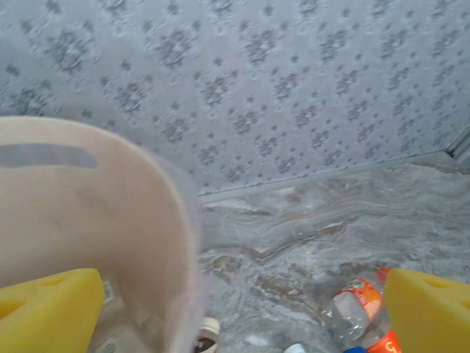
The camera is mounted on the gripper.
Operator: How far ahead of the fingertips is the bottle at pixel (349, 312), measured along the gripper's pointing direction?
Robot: about 218 mm
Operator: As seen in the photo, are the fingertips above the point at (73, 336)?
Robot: yes
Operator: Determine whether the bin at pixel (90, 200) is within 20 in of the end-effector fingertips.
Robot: yes
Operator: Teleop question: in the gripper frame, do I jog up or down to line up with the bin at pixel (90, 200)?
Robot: down
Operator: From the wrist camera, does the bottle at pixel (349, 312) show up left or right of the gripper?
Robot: right
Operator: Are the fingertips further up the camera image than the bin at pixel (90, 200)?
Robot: no
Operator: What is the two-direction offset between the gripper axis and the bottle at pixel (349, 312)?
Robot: 155 mm to the right; 279 mm down
